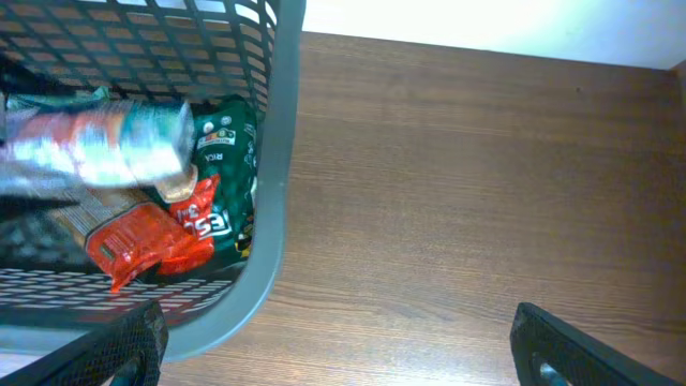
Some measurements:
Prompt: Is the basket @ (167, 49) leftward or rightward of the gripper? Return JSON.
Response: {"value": "left"}

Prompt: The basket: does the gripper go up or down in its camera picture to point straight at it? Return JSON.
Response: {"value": "up"}

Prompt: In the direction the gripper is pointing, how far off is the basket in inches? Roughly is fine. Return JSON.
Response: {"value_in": 13}

